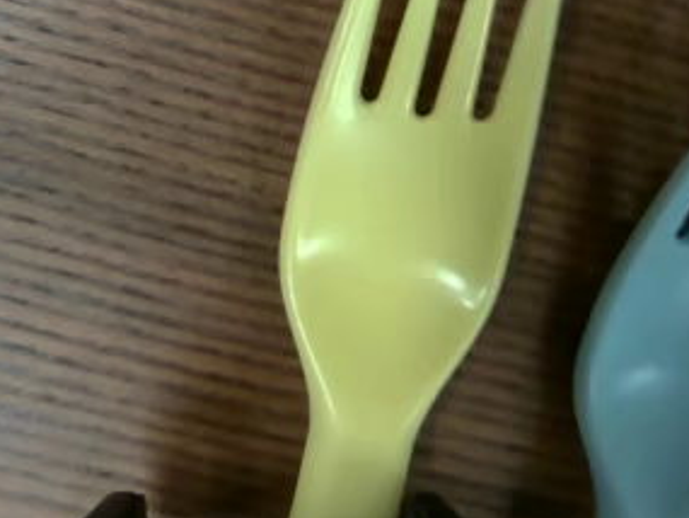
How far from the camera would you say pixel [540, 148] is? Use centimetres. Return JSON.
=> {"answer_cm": 9.2}
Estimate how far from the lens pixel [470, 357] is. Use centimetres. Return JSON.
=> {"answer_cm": 9.9}
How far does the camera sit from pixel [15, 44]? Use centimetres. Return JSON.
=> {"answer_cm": 8.6}
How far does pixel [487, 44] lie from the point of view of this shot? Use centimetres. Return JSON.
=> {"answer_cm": 8.6}
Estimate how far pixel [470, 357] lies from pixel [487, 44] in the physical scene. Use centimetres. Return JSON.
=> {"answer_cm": 3.8}
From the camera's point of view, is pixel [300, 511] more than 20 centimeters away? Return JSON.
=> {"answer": false}
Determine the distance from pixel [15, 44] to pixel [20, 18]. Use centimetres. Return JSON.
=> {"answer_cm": 0.3}
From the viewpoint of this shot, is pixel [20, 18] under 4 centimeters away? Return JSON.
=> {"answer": false}
